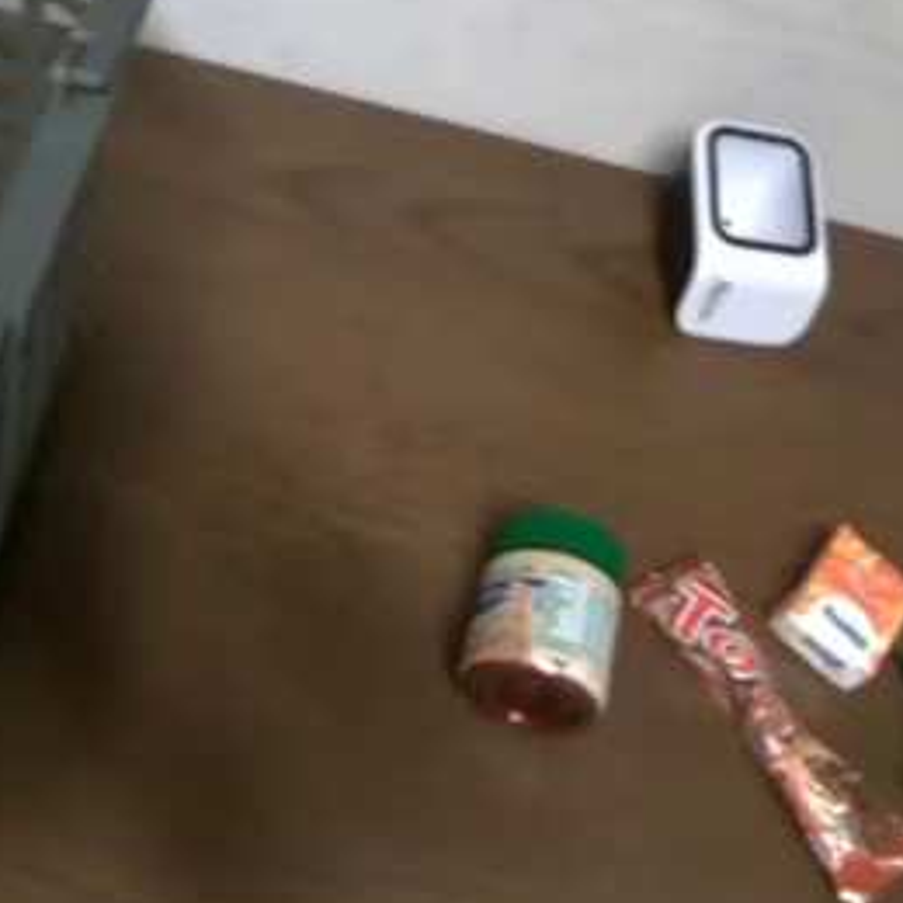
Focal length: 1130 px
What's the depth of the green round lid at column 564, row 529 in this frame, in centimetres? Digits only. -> 52.4
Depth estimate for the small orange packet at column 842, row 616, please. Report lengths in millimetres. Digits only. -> 570
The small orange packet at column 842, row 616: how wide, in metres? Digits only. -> 0.053
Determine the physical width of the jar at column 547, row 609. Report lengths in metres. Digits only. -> 0.061
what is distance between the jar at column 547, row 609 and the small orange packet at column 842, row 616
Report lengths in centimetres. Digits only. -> 17.7
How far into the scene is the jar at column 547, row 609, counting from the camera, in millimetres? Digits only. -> 493
